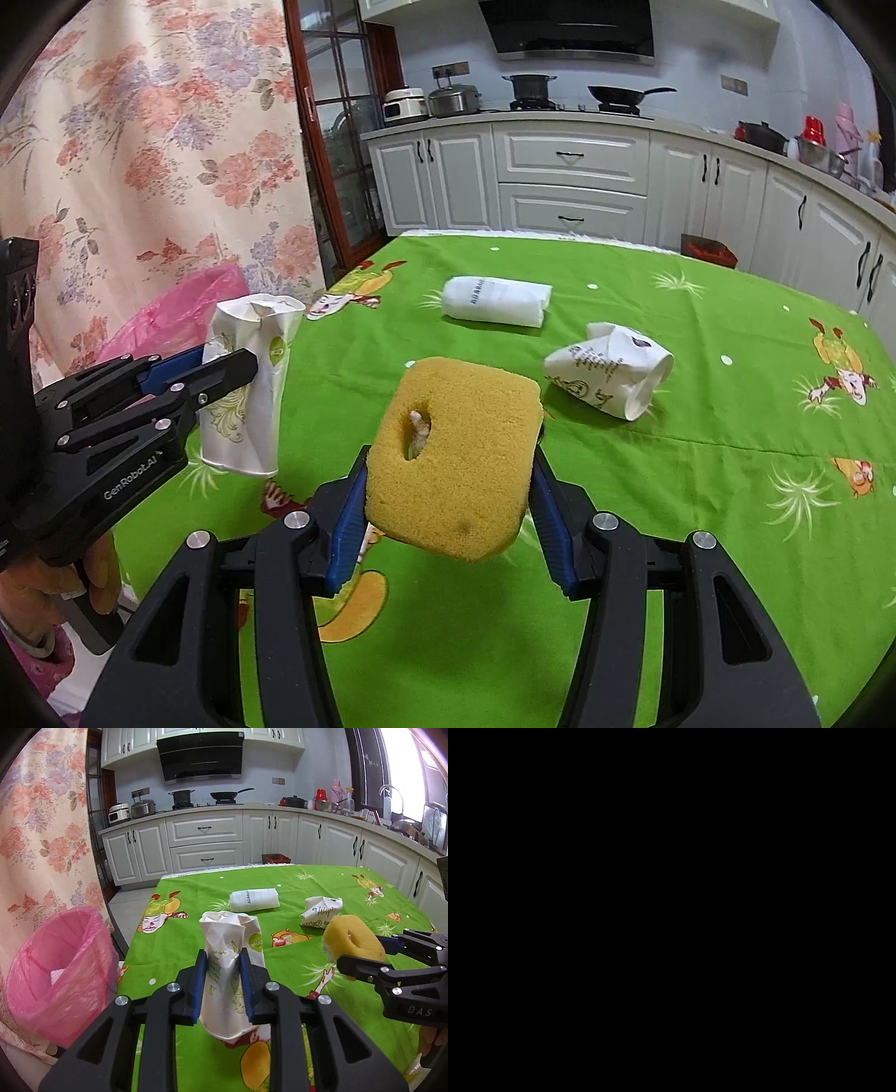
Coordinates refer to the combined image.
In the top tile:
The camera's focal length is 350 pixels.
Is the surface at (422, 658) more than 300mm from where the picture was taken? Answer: No.
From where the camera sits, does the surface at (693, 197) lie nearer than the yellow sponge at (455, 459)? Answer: No.
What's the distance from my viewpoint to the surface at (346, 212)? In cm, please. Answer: Close to 193.2cm.
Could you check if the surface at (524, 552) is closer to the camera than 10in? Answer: Yes.
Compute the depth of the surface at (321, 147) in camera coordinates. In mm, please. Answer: 1524mm from the camera.
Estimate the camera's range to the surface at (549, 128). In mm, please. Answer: Approximately 1236mm.
